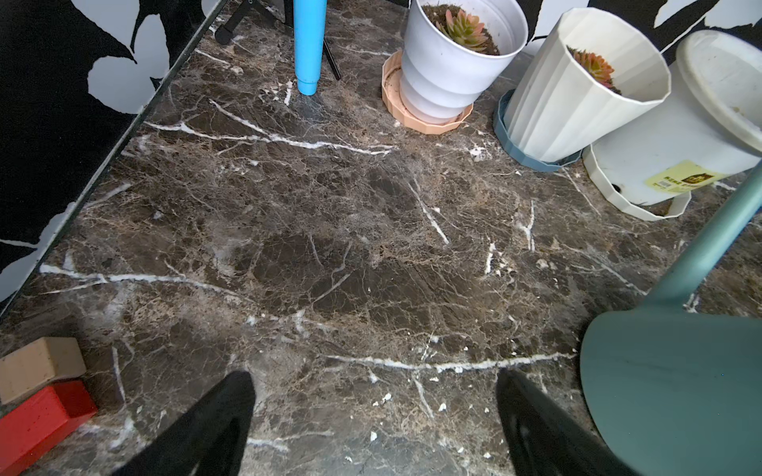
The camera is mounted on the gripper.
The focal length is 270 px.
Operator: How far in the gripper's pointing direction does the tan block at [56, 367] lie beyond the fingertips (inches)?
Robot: 2.7
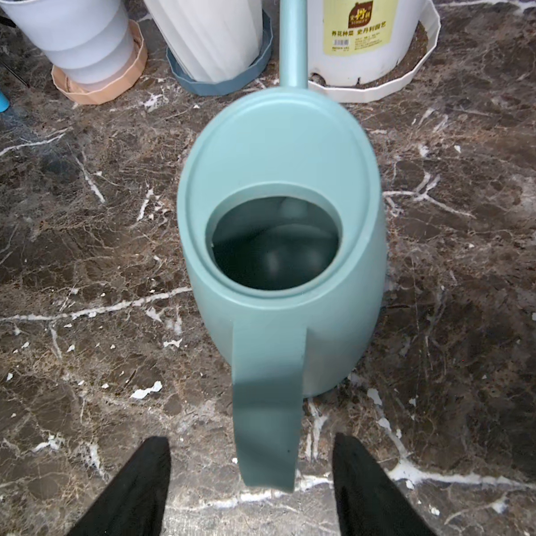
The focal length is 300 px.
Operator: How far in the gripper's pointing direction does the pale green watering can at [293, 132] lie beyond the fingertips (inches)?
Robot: 2.7
